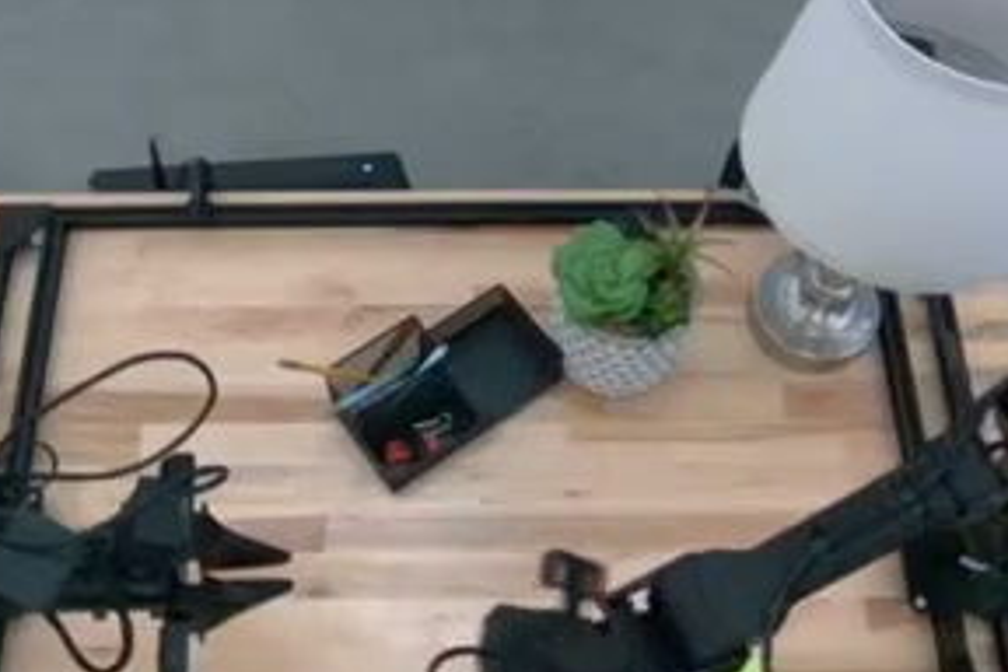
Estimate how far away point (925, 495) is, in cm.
65.6
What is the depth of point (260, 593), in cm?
83.8
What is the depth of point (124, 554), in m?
0.78
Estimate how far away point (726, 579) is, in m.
0.71
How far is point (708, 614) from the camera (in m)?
0.71
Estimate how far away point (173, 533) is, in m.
0.78
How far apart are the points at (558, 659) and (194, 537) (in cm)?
30.5
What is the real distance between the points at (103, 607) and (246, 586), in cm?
10.4
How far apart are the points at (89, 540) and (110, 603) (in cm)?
4.8
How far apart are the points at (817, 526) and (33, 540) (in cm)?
50.1
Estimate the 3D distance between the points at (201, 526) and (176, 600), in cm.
7.2
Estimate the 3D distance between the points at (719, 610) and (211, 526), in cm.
38.0
